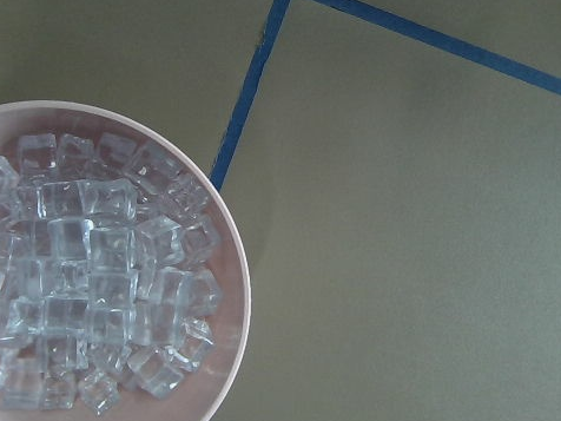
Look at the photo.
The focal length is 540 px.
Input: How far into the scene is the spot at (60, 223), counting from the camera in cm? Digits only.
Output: 30
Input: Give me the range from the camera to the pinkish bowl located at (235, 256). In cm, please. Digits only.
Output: 29
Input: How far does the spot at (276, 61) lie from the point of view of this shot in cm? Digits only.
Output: 36
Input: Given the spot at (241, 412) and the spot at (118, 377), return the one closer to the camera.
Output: spot at (118, 377)
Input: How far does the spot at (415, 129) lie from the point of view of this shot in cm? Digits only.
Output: 37
